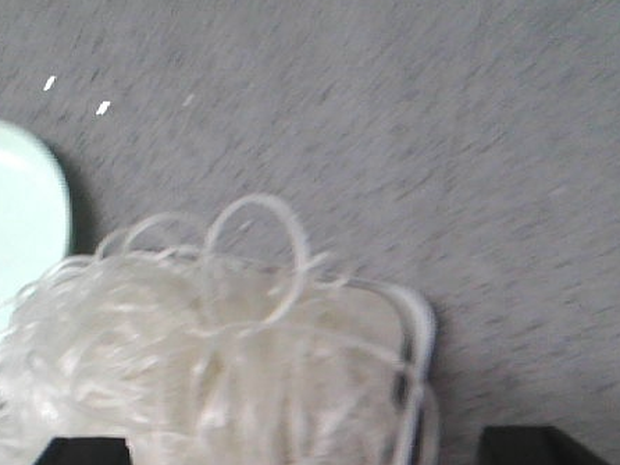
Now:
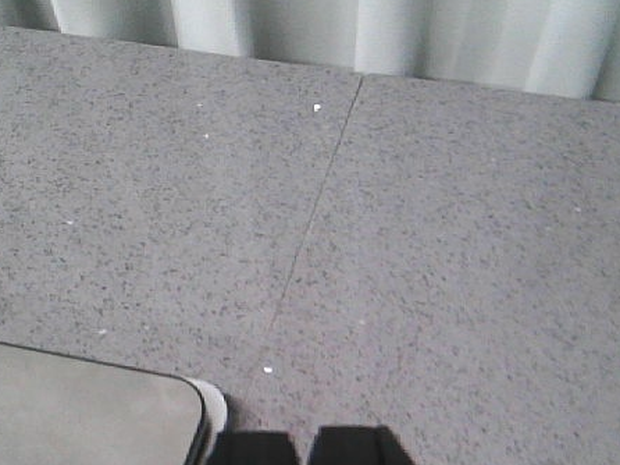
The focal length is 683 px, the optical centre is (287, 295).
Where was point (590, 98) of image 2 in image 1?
out of view
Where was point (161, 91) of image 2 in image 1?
out of view
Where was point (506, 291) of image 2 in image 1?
out of view
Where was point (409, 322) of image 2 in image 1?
[616, 183]
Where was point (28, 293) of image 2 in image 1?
[157, 184]
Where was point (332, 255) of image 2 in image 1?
[508, 108]
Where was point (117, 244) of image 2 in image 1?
[247, 119]
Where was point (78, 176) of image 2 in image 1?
[191, 42]
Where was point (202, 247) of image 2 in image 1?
[345, 113]
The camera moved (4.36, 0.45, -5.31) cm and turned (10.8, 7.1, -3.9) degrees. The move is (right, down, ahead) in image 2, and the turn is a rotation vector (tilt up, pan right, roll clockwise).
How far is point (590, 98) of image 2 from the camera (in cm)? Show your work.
Same point in image 1: out of view, so can't triangulate
Depth: about 52.3 cm
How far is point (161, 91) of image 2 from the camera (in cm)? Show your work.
Same point in image 1: out of view, so can't triangulate
Depth: about 54.1 cm
